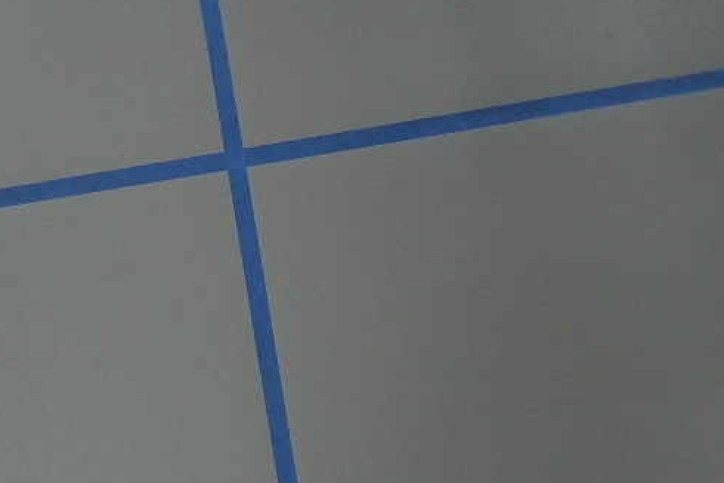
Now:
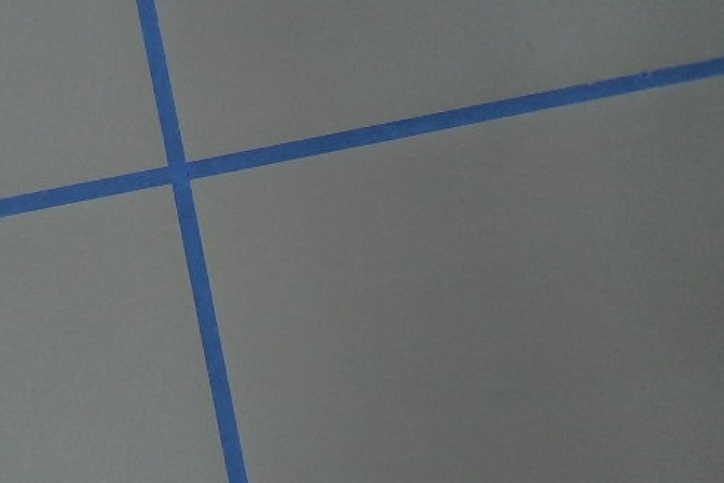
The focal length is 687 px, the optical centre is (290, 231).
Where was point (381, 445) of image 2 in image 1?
[440, 452]
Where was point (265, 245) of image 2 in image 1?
[323, 238]
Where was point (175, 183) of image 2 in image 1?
[231, 170]
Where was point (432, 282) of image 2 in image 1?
[498, 283]
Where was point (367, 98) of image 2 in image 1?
[436, 86]
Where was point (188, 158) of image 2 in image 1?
[246, 145]
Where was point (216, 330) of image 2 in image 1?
[270, 325]
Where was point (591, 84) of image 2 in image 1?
[674, 79]
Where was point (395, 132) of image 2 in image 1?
[464, 123]
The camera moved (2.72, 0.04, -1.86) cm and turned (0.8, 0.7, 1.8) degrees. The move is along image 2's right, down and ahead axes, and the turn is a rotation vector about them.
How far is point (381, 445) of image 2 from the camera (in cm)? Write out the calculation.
In image 1: (440, 452)
Lens distortion: small
With the camera's turn undone = (440, 452) rotated by (-0.8, -0.7, -1.8) degrees = (439, 457)
Parallax in x = 439 - 381 = 58 px
Pixels from centre = 439 - 290 = 149 px
Depth = (focal length * move right - pixels from centre * move ahead) / parallax = (687 * 2.72 - 149 * (-1.86)) / 58 = (1868.64 - (-277.14)) / 58 = 2145.78 / 58 = 37.0 cm
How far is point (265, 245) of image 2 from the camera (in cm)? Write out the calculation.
In image 1: (323, 238)
Lens distortion: small
With the camera's turn undone = (323, 238) rotated by (-0.8, -0.7, -1.8) degrees = (315, 247)
Parallax in x = 315 - 265 = 50 px
Pixels from centre = 315 - 290 = 25 px
Depth = (focal length * move right - pixels from centre * move ahead) / parallax = (687 * 2.72 - 25 * (-1.86)) / 50 = (1868.64 - (-46.5)) / 50 = 1915.14 / 50 = 38.3 cm
